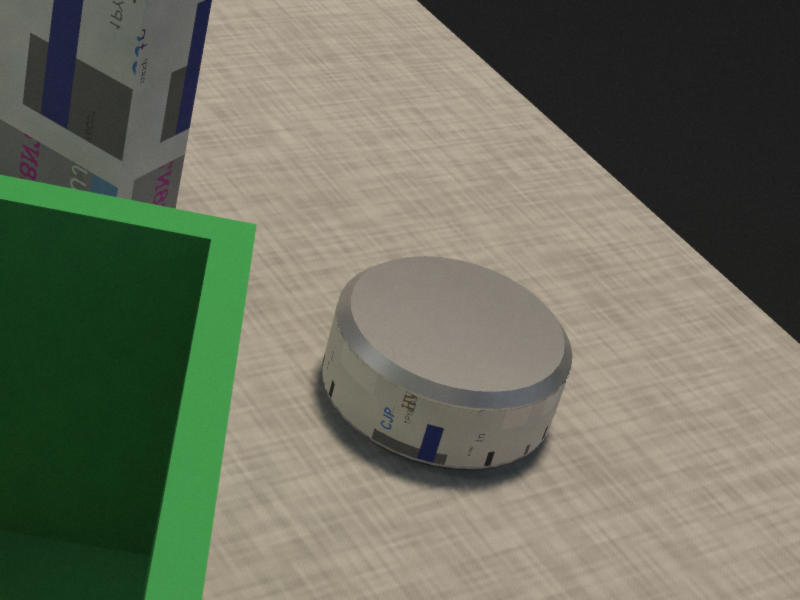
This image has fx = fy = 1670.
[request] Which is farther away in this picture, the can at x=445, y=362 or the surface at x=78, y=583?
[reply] The can at x=445, y=362 is the more distant one.
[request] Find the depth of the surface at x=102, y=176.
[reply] 56.9 cm or so.
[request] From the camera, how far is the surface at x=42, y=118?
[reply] 57.4 cm, roughly.
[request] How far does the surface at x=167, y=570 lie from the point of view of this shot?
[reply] Somewhere near 33.9 cm.
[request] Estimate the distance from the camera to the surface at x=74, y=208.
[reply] Around 43.6 cm.
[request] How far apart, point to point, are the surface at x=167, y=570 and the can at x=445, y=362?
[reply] Approximately 23.4 cm.
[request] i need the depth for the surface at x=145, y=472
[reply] The camera is 48.5 cm from the surface at x=145, y=472.
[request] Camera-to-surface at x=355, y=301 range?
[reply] Depth: 57.9 cm.
